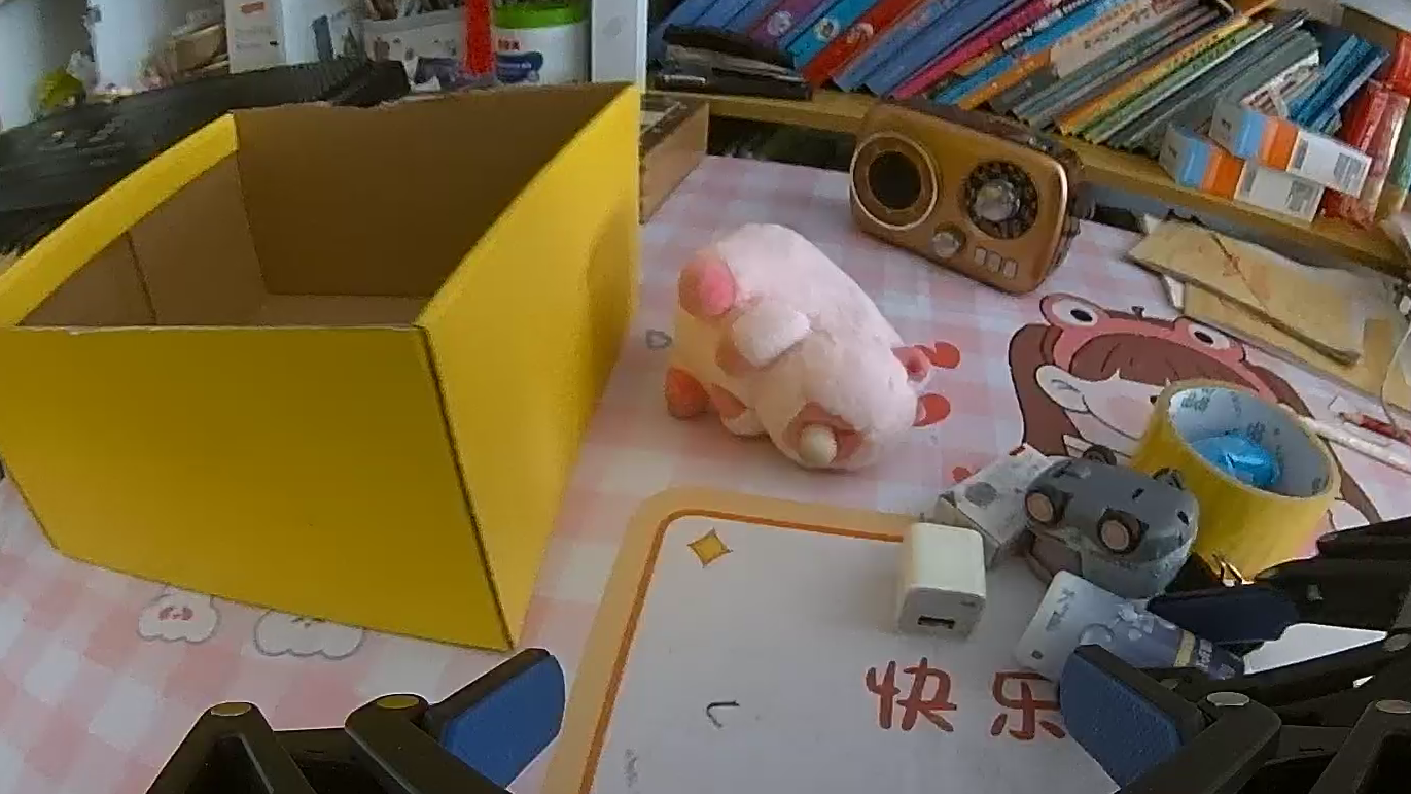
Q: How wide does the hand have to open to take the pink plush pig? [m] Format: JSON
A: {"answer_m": 0.098}
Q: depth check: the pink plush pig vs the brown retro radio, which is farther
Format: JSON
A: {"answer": "brown retro radio"}
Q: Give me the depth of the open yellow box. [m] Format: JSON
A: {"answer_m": 0.163}
